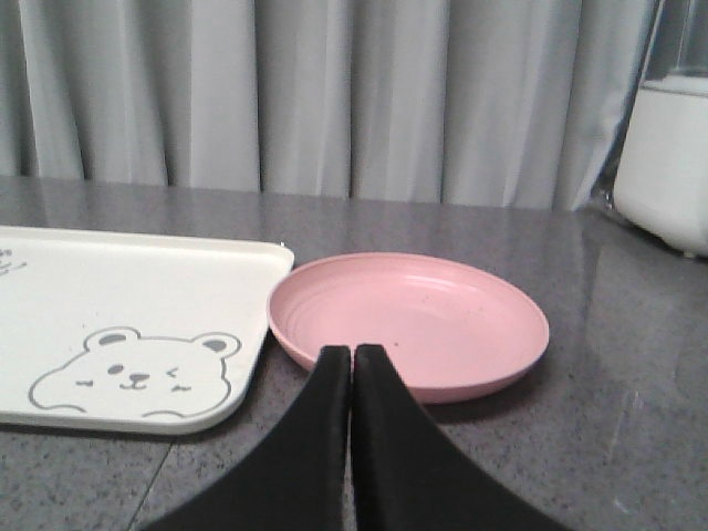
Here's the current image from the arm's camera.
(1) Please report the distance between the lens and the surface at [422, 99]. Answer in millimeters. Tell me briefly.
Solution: Measured from the camera, the surface at [422, 99] is 722mm away.
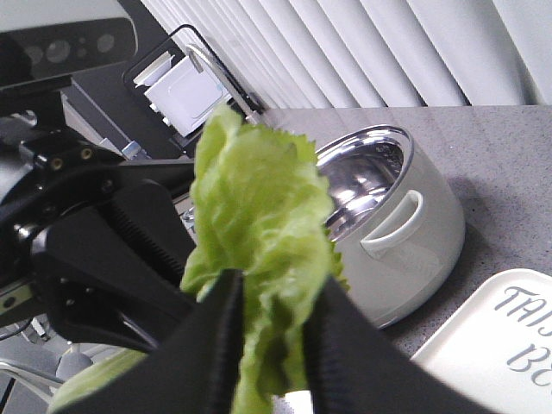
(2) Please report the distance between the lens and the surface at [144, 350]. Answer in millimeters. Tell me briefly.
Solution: Measured from the camera, the surface at [144, 350] is 164mm away.
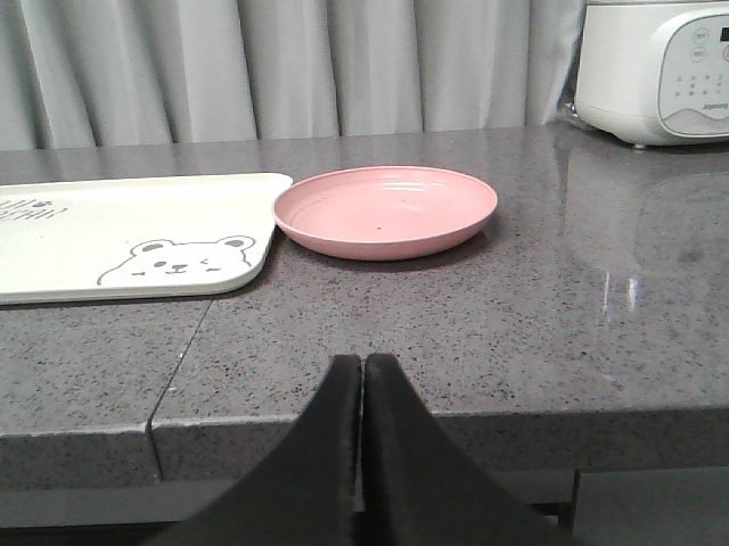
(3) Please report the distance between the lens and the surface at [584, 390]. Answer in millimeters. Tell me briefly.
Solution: Measured from the camera, the surface at [584, 390] is 293mm away.
